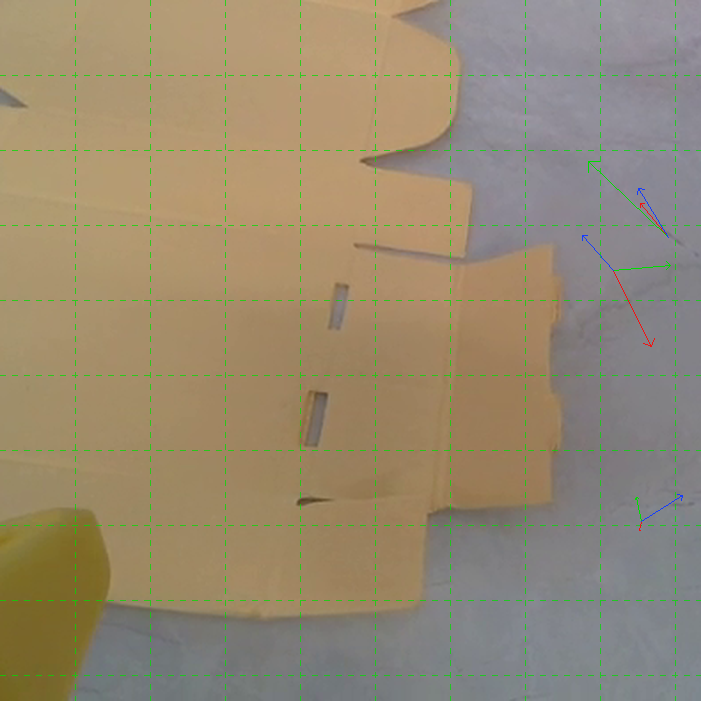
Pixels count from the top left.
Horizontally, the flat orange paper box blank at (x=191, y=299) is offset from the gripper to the left.
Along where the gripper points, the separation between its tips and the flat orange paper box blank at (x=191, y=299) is 162 mm.
